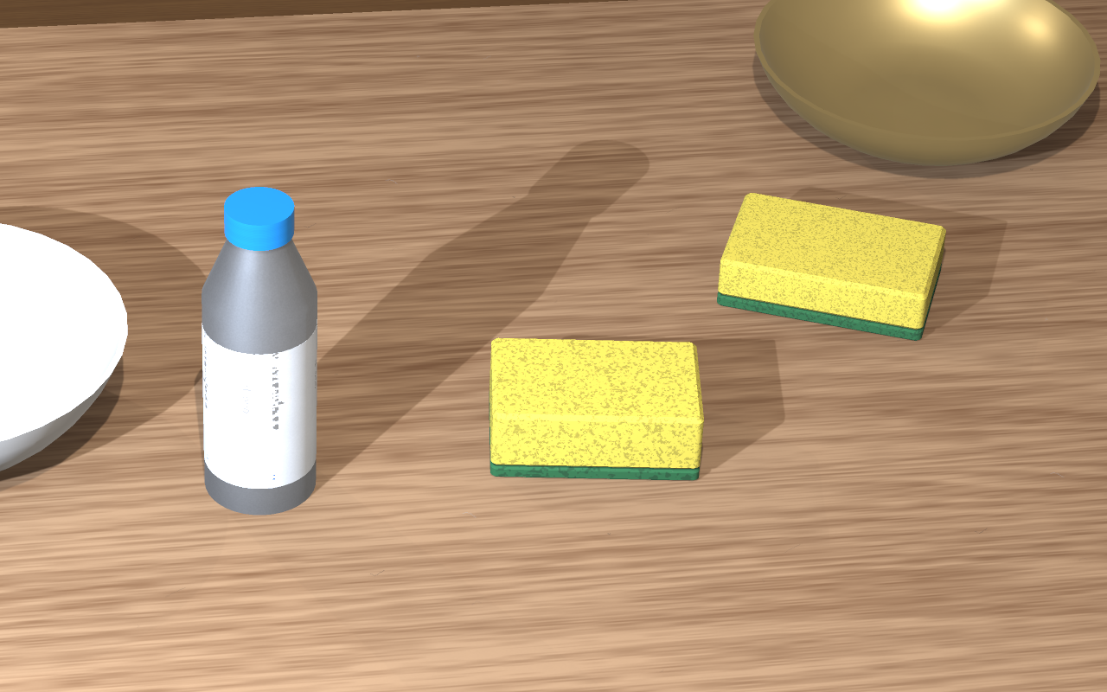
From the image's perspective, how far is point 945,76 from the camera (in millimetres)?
1869

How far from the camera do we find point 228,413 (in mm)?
1512

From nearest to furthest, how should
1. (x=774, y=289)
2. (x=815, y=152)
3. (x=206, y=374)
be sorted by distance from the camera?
(x=206, y=374)
(x=774, y=289)
(x=815, y=152)

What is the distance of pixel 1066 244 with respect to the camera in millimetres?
1749

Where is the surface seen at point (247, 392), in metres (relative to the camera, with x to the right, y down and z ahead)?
(-0.133, 0.020, 1.502)

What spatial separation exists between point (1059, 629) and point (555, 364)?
0.856 ft

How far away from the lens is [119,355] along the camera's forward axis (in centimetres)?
154.4

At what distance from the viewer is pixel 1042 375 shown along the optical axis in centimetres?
165.6

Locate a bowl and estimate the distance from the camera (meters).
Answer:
(929, 73), 1.870 meters

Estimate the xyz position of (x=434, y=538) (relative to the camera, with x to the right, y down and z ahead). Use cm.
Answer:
(-5.3, 8.6, 153.4)

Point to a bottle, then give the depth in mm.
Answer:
[259, 361], 1492 mm

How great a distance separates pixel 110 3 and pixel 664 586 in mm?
1690

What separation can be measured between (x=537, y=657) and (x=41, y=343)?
30.2cm

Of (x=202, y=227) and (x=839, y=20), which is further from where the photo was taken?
(x=839, y=20)

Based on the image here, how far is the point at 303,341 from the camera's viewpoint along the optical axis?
58.97 inches

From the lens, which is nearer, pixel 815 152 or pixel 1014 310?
pixel 1014 310

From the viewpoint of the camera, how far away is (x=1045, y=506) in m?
1.573

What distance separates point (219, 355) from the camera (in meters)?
1.497

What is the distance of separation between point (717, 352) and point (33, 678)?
15.35 inches
